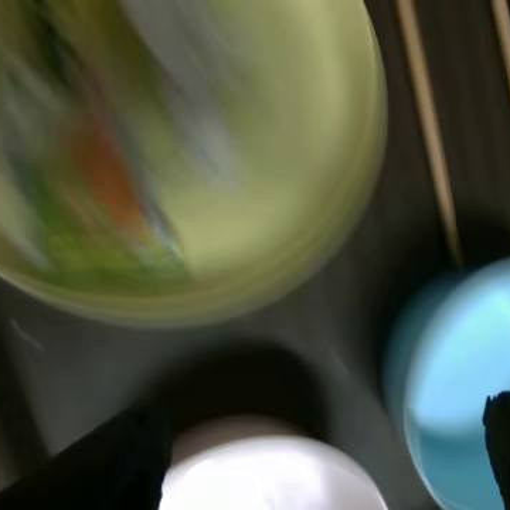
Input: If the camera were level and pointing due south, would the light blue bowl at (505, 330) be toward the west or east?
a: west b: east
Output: a: west
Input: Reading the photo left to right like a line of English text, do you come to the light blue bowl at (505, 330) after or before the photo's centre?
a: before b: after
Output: b: after
